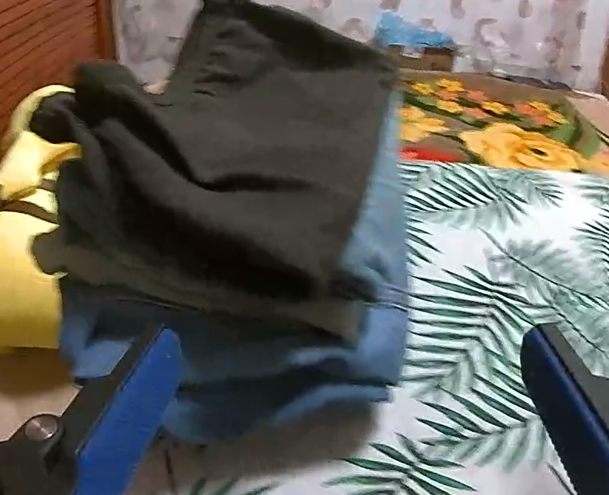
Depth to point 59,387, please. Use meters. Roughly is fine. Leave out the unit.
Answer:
0.48
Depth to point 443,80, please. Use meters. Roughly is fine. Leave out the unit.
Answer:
1.25
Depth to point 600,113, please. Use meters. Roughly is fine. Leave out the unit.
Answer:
1.19
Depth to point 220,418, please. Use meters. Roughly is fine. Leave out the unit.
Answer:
0.18
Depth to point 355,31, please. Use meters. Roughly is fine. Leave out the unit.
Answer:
1.84
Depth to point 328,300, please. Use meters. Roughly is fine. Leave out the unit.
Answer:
0.18
